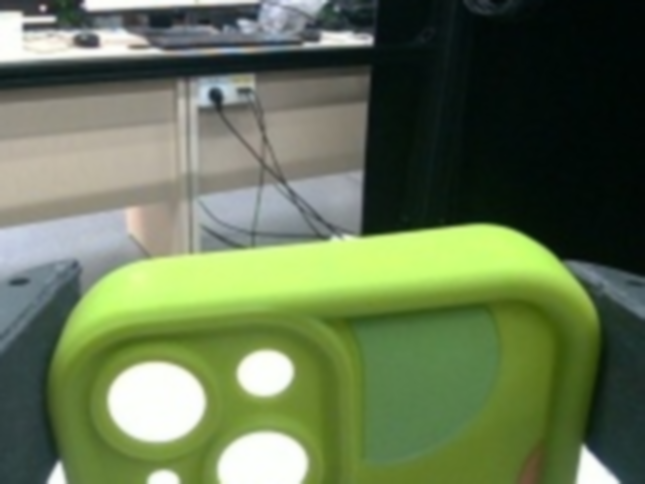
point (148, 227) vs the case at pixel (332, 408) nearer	case at pixel (332, 408)
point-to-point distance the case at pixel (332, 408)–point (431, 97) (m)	1.46
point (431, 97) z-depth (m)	1.48
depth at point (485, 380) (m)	0.09
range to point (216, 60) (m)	1.20
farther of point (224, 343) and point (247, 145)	point (247, 145)
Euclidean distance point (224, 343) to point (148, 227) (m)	2.09
